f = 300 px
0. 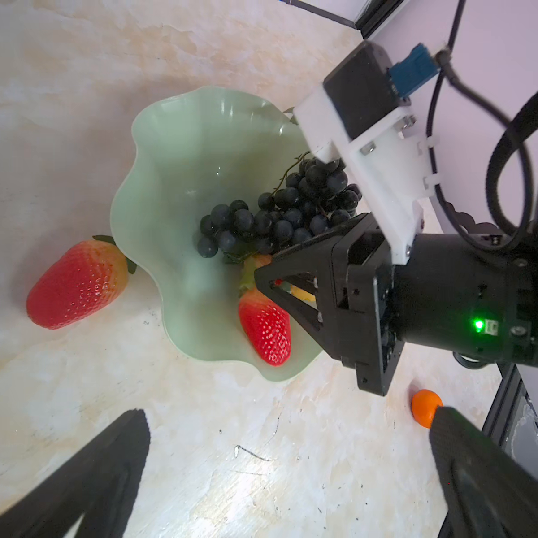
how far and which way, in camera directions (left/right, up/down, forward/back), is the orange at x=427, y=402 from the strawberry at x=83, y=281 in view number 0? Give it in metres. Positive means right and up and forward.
0.303, -0.158, 0.193
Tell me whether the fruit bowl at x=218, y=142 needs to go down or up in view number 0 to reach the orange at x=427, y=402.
down
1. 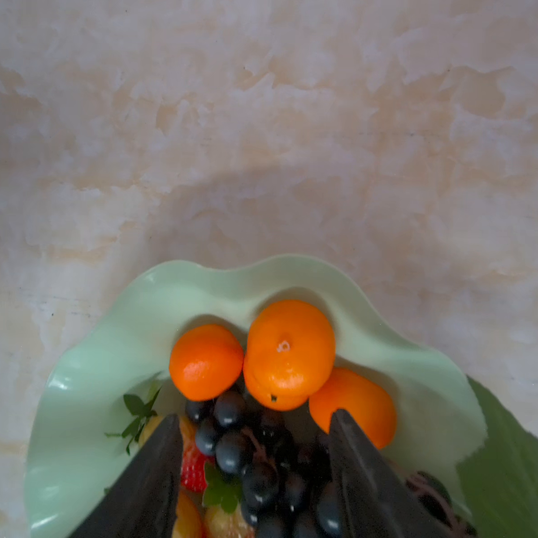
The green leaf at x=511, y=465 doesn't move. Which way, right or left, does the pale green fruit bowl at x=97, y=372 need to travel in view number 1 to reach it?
right
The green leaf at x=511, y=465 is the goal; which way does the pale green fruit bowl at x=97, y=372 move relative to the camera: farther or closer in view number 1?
closer
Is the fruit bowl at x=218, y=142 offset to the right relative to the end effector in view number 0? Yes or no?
No.
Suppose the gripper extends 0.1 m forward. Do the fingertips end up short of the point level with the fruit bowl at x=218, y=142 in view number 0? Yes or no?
Yes.
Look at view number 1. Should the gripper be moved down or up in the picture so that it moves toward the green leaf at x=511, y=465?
down
